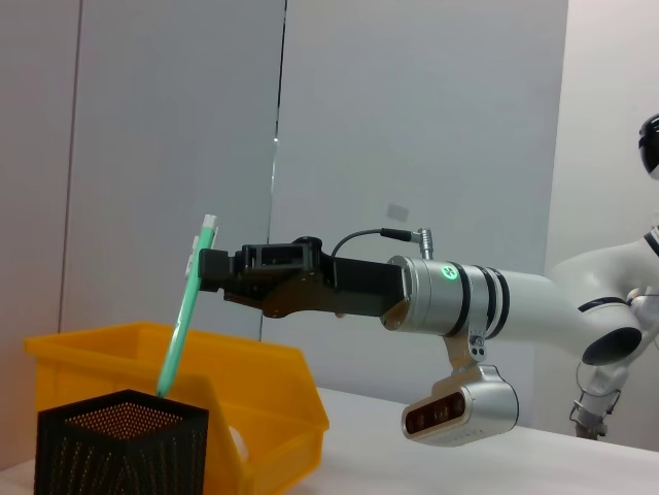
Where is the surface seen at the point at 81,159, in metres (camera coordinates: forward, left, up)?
(0.604, 0.230, 0.087)

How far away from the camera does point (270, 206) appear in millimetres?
971

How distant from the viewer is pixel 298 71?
0.957m

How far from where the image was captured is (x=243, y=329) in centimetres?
93.3

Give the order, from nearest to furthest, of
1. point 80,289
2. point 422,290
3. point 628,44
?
point 422,290
point 80,289
point 628,44

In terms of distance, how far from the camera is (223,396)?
23.24 inches

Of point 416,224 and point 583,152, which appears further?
point 583,152

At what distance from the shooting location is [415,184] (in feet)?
2.960

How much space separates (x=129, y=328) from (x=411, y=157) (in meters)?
0.476

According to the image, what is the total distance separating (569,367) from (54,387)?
2380 millimetres

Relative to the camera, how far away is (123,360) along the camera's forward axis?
0.479 m

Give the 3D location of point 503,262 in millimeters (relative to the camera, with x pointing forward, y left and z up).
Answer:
(866, -248, -17)

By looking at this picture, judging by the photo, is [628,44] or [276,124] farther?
[628,44]

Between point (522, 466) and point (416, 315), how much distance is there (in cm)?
29.9

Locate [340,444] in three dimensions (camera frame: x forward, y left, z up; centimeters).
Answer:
(68.6, -1.9, -21.2)

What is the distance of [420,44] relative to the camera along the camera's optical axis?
899mm

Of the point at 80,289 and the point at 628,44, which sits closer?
the point at 80,289

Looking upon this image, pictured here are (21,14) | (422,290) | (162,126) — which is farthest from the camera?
(162,126)

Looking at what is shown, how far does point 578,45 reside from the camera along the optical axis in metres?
2.557

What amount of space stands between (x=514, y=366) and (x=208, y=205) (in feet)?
1.528

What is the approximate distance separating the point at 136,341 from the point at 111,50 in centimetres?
29.1

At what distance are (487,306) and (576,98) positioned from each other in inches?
92.68

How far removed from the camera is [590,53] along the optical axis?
2.542m
